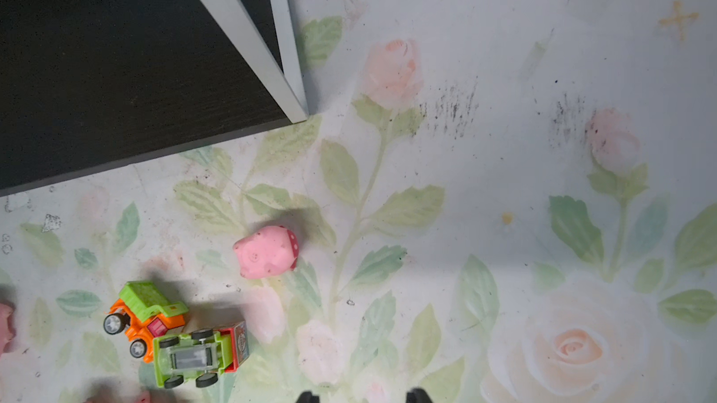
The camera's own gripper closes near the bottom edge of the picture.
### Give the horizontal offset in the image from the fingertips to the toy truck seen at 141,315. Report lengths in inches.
Left 5.7 inches.

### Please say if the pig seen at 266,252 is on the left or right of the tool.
Left.

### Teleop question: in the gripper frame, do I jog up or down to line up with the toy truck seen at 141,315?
Down.

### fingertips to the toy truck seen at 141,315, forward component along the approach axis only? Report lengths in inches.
3.7 inches.

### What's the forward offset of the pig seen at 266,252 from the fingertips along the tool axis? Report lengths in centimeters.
10.6 centimeters.

